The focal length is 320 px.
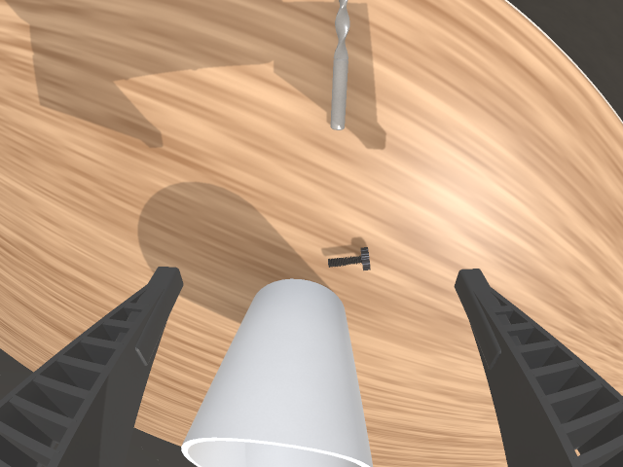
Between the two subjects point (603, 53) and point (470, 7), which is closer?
point (470, 7)

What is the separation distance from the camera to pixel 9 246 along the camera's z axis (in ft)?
0.64

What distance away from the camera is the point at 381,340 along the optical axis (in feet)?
0.68

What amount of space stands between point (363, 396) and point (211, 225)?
0.632 feet

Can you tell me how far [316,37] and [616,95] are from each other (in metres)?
1.17

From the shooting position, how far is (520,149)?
133 millimetres

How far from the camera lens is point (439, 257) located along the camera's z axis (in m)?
0.17

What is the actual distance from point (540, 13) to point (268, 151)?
0.96 meters

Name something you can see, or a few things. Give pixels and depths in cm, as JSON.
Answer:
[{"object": "cup", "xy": [284, 387], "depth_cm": 11.4}, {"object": "bolt", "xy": [351, 260], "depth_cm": 16.5}]

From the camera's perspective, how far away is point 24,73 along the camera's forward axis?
0.398 feet

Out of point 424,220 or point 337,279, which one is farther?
point 337,279

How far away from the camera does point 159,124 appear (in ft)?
0.46

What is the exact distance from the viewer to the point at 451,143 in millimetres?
136

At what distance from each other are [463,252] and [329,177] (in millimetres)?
86

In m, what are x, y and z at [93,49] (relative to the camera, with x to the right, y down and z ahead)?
(-0.109, -0.092, 0.118)

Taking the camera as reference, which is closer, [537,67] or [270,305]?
[537,67]

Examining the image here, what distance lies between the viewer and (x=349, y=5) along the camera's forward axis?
108 mm

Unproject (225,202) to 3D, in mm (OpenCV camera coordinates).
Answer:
(-44, -16, 161)
